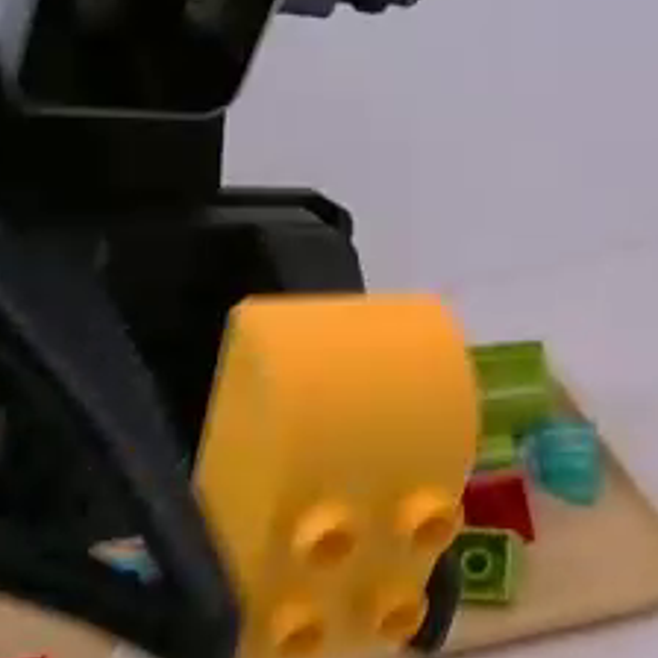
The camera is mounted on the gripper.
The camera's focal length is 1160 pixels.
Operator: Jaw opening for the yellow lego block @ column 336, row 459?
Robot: 36 millimetres
